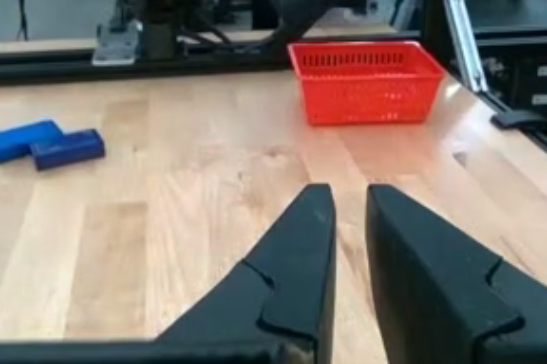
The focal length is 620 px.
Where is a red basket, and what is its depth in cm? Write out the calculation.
Pixel: (369, 82)
Edges: (301, 84), (442, 81)
Apparent size = √((442 - 301)² + (84 - 81)²) = 141 px
Actual size ≈ 14.0 cm
Distance from the camera = focal length · actual size / apparent size = 620 · 14.0 / 141 = 61.6 cm
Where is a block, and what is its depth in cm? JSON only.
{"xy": [10, 141], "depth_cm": 55.3}
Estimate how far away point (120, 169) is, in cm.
54.0
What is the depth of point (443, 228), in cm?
8.6
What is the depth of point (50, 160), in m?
0.537
